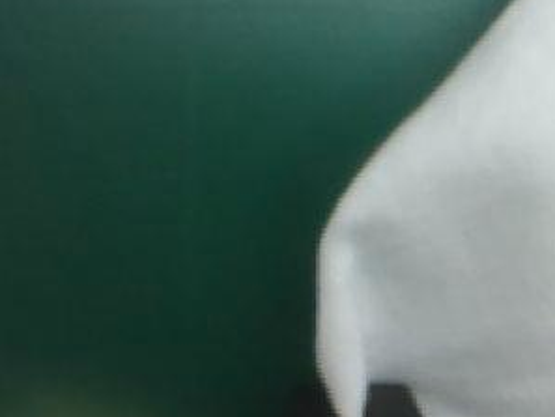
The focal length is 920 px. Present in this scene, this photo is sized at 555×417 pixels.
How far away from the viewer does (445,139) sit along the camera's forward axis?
4.14 inches

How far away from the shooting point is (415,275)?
0.358ft

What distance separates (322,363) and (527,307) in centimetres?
2.6

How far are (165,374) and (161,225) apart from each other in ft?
0.062

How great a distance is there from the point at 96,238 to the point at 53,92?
18mm

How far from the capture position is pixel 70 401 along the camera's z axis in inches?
4.67

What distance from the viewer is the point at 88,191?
11.5cm

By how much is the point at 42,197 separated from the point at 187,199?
0.058 feet

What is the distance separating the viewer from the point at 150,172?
11.4cm

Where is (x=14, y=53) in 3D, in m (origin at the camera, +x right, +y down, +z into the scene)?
(-0.031, -0.019, 0.114)

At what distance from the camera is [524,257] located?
10.6 centimetres

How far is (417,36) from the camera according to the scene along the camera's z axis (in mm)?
109

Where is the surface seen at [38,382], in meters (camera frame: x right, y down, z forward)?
(-0.030, 0.022, 0.119)

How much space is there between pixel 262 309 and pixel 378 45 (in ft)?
0.116

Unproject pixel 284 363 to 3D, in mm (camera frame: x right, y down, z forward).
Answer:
(1, 19, 116)

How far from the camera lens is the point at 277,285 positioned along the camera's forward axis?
0.375ft

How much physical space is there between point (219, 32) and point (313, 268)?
3.1 centimetres

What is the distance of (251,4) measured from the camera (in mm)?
111
